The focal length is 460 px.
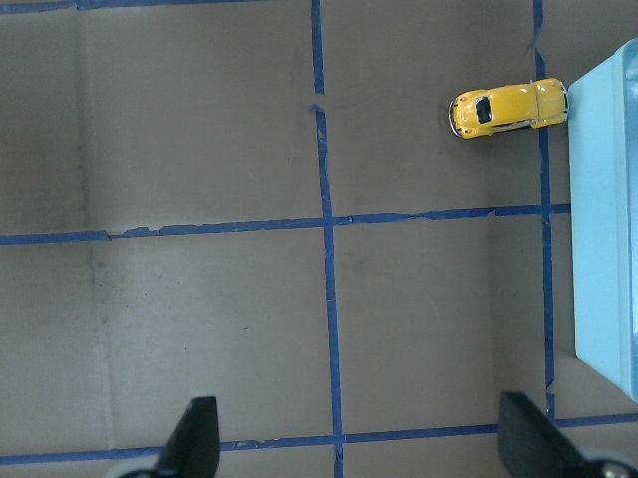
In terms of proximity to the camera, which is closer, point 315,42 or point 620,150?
point 620,150

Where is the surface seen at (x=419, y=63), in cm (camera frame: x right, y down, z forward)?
(10.0, -18.3, 48.8)

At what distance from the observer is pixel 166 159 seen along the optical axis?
48.6cm

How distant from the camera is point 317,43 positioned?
19.00 inches

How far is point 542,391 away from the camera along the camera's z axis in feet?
1.68

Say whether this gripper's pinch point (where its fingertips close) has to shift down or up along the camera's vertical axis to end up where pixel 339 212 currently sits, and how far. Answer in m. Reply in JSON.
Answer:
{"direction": "up", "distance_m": 0.085}

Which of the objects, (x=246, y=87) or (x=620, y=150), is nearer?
(x=620, y=150)

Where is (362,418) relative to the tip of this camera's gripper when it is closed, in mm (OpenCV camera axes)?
(30, 142, 349)

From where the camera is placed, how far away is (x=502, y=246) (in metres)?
0.50

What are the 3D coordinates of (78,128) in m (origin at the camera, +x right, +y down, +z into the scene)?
(-0.258, -0.112, 0.481)

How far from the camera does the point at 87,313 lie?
1.618 feet

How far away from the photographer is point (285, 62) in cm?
48.3

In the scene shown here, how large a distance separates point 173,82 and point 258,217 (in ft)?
0.55

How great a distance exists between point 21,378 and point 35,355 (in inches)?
1.22

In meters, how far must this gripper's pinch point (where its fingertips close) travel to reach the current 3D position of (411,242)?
0.35

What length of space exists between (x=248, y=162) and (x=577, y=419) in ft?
1.52

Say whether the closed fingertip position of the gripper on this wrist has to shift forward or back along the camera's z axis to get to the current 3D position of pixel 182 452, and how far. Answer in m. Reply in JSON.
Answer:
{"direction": "back", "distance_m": 0.047}

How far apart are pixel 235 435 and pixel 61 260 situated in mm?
267

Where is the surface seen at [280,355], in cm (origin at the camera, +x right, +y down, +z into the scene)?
(-4.8, 13.0, 50.2)

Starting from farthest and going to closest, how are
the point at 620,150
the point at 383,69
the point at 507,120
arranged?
the point at 383,69
the point at 507,120
the point at 620,150

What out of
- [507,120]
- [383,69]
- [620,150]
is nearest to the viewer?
[620,150]

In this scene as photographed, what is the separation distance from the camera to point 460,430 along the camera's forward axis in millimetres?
513

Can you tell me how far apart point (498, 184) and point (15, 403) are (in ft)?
1.89

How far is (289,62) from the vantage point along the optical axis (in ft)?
1.58

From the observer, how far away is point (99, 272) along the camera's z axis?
1.611 feet

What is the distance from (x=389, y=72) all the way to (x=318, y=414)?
0.38 metres

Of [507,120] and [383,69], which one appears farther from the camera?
[383,69]
